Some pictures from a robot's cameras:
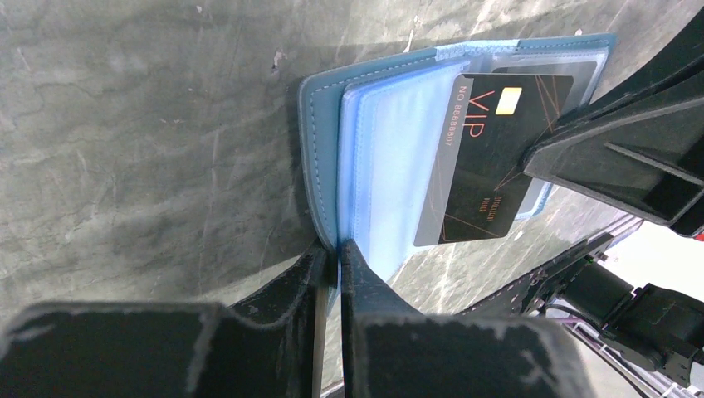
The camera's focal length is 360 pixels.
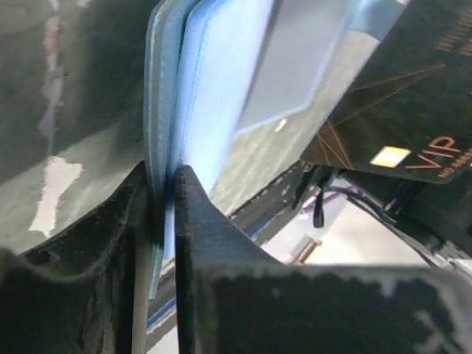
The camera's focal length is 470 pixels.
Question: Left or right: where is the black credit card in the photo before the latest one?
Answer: right

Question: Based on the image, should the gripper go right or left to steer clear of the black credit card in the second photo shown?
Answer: left

